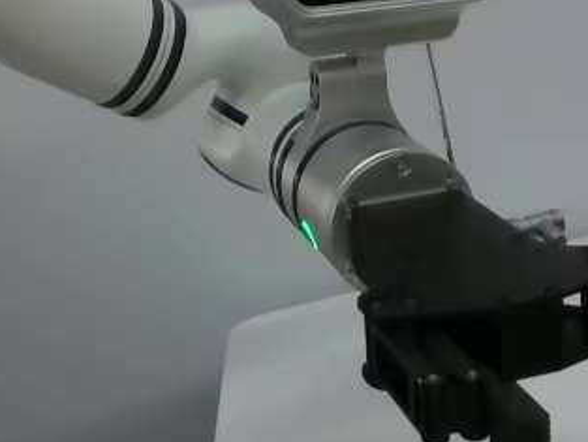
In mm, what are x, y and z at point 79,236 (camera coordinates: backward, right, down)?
(-882, -164, 12)

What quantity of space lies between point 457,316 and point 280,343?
1.571 ft

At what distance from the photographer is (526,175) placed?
84.7cm

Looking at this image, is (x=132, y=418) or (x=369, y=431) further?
(x=132, y=418)

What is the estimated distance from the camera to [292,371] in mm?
767

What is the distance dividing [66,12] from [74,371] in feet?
1.56

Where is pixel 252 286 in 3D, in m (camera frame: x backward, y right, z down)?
(-0.889, -0.032, 0.051)

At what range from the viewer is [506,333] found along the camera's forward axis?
1.128 ft

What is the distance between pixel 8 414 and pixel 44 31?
0.51 m

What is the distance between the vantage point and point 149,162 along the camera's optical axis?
0.86m

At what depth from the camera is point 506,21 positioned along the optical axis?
0.81 m

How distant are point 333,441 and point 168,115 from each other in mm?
304

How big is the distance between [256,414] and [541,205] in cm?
28.4

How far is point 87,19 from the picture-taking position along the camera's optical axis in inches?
19.83

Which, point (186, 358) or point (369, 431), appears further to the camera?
point (186, 358)

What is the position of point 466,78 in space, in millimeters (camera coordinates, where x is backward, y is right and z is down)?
(-826, 126, -105)

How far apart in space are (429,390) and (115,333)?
609mm

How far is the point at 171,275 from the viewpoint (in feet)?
2.92

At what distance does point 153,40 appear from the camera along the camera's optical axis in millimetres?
522

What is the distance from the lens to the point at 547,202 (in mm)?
853
